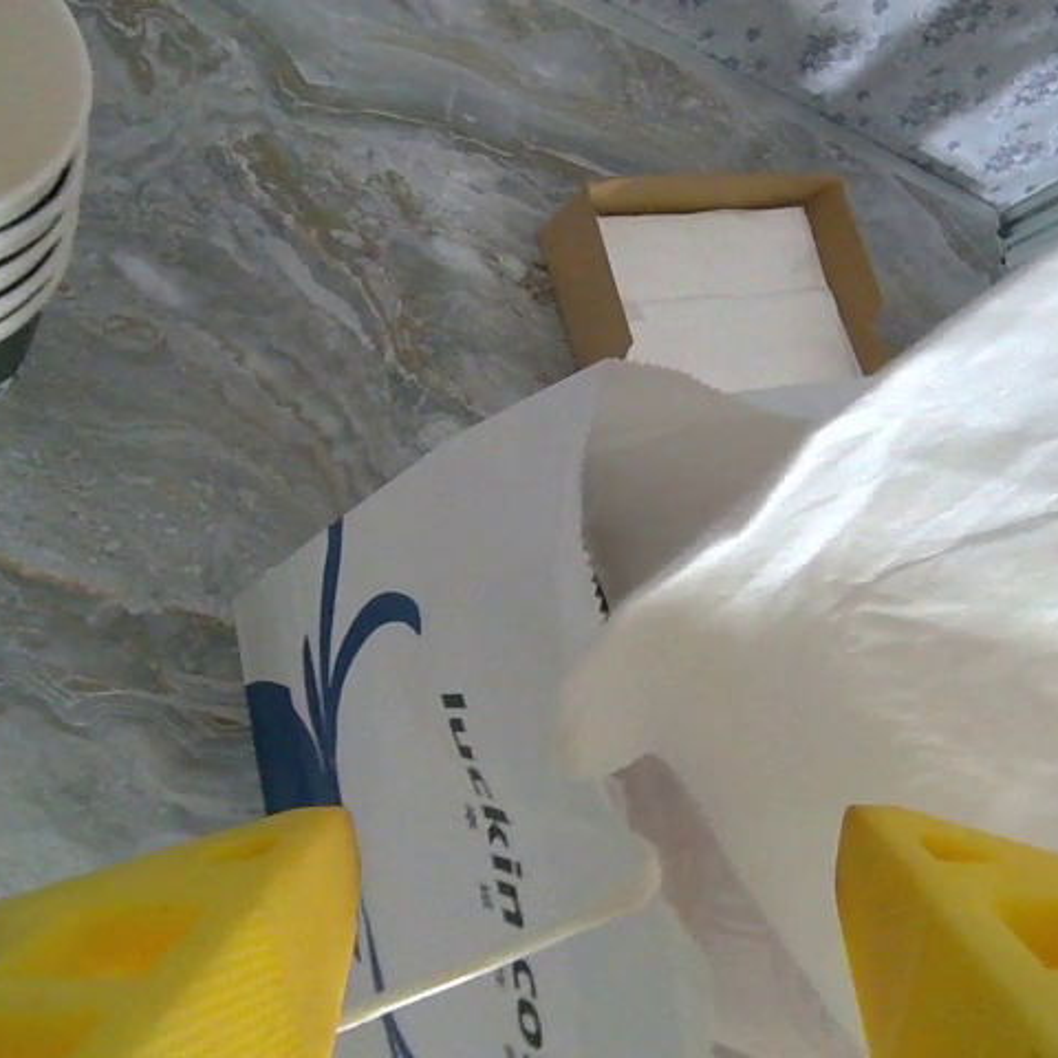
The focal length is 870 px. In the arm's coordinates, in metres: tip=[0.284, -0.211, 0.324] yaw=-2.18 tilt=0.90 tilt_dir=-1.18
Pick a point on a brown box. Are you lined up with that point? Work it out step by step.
Brown box: at (576, 254)
Where the gripper would land if lowered vertically: (161, 794)
Gap right in the image ≈ 0.166 m
Gap up in the image ≈ 0.276 m
Image right, in the arm's axes = (cos(yaw), sin(yaw)) = (cos(-2.18), sin(-2.18)) = (-0.572, -0.820)
Image up, in the arm's axes = (-sin(yaw), cos(yaw)) = (0.820, -0.572)
Move = gap right × image right + gap up × image up = 0.166 × (-0.572, -0.820) + 0.276 × (0.820, -0.572) = (0.131, -0.294) m
Target = tip + move = (0.284, -0.211) + (0.131, -0.294) = (0.415, -0.505) m
Distance to move = √(0.131² + (-0.294)²) = 0.322 m
Lined up (within 0.02 m)? 0.322 ≥ 0.02, so no
